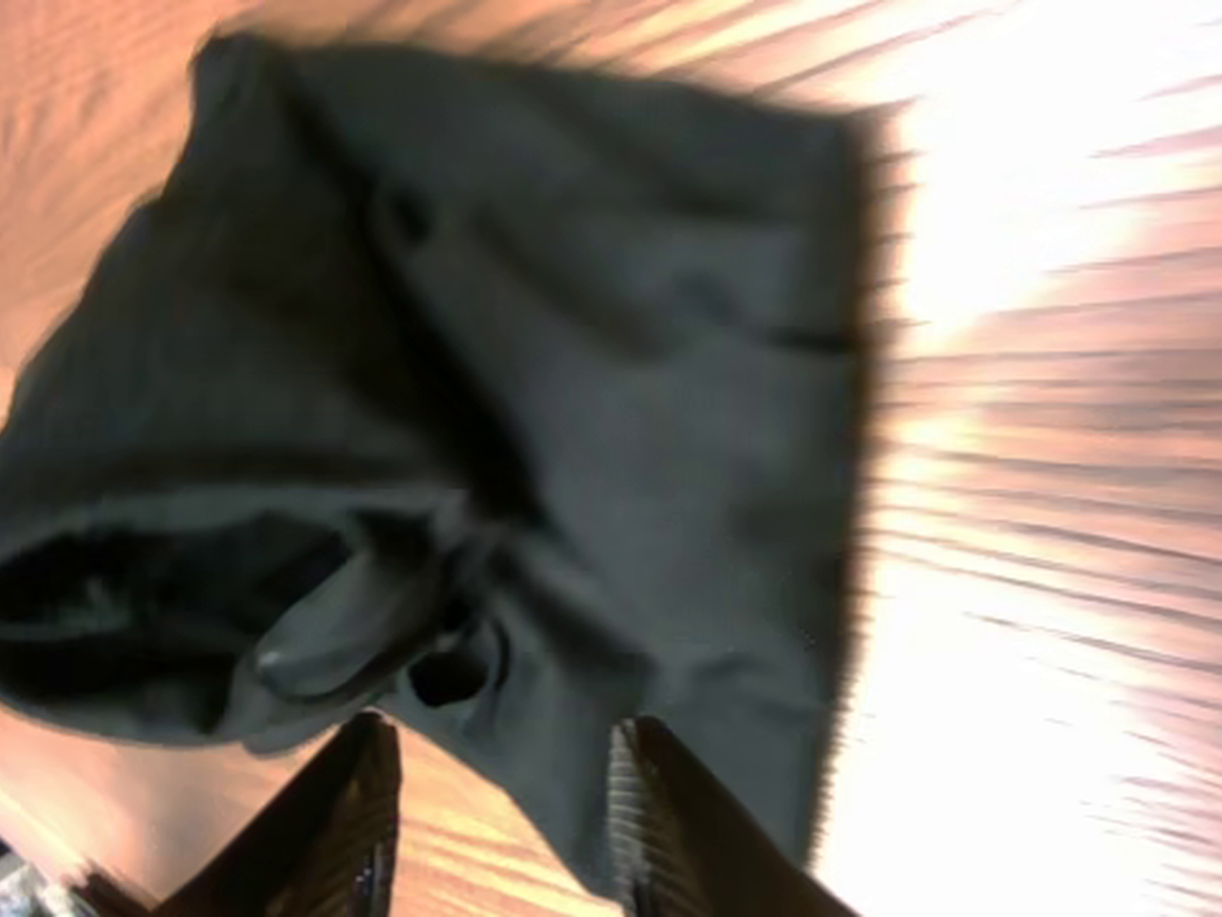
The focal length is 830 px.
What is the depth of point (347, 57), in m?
0.217
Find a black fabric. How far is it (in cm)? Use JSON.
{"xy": [416, 469], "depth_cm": 16.7}
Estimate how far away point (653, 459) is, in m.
0.187
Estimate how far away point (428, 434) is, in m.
0.175
